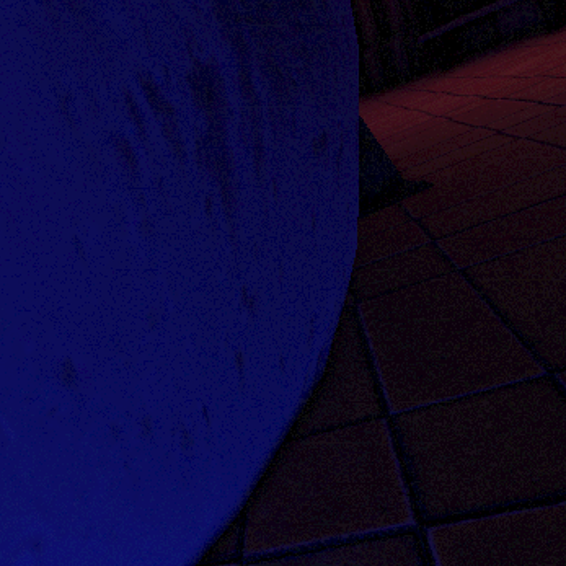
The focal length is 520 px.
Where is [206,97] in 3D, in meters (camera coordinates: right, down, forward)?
(-0.15, -0.34, 0.99)

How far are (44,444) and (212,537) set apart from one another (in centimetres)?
71

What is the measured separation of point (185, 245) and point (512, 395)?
105 centimetres

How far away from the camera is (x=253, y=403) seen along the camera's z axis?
130cm

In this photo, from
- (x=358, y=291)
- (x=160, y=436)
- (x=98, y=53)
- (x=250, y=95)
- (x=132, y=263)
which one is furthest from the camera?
(x=358, y=291)

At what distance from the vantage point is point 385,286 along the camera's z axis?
99.0 inches

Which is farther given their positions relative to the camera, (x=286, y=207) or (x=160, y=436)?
(x=286, y=207)

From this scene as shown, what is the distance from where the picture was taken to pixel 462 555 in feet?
3.63

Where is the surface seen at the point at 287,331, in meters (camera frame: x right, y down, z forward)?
(0.00, 0.14, 1.46)

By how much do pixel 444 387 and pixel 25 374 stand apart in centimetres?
129

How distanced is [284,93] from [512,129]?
3.47 m

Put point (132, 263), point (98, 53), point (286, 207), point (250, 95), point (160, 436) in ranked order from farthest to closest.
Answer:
point (286, 207)
point (250, 95)
point (160, 436)
point (132, 263)
point (98, 53)

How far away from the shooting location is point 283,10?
1.29 m

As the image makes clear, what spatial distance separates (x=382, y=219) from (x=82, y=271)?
287 centimetres

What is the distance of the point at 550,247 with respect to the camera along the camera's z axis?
230 centimetres

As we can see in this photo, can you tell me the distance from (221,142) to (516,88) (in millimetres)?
5404

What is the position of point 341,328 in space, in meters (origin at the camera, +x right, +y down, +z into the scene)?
(0.23, 0.20, 2.27)

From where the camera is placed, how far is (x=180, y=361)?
1.01m

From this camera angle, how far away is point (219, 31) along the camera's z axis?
1048 mm

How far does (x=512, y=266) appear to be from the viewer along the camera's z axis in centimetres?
225

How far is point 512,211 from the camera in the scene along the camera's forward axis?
2798mm

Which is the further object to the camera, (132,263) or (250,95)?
(250,95)
